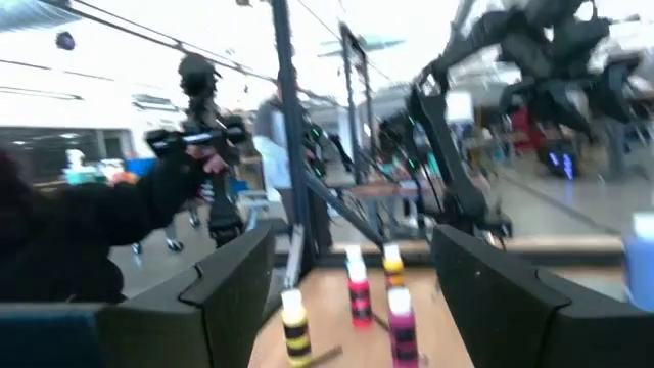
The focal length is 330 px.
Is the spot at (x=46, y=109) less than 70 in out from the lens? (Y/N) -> N
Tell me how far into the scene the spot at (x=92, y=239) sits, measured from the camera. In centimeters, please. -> around 58.2 cm
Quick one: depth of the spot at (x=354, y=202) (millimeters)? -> around 2125 mm
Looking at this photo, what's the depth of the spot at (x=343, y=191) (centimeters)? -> around 216.8 cm
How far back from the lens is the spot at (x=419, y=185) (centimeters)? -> around 195.6 cm
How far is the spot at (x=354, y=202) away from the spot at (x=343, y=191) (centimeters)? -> around 10.4 cm
